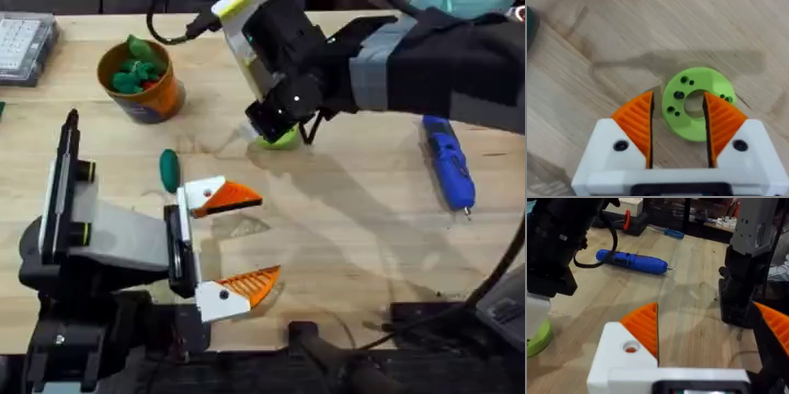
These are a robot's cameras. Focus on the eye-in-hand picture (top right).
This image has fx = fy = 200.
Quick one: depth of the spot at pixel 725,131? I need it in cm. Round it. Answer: approx. 15 cm
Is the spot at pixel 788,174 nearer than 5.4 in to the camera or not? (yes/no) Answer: no
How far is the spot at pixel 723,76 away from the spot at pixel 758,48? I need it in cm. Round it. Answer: approx. 6 cm
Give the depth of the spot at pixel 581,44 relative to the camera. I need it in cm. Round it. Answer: approx. 24 cm
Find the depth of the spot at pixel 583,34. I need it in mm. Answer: approx. 241 mm
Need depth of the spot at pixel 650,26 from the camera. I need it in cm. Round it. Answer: approx. 24 cm
